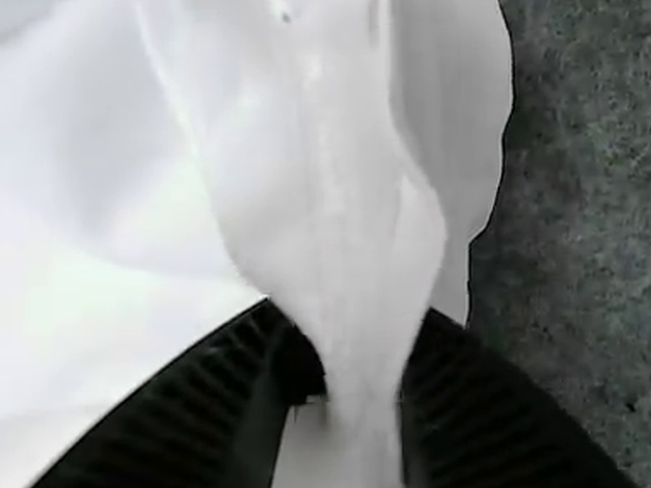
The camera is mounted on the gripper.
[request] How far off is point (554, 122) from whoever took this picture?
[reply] 18.9 cm.
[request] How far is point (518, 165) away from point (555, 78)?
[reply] 2.4 cm.
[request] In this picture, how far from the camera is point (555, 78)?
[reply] 18.7 cm.
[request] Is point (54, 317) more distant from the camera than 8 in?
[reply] No.
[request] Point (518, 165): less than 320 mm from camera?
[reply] Yes.
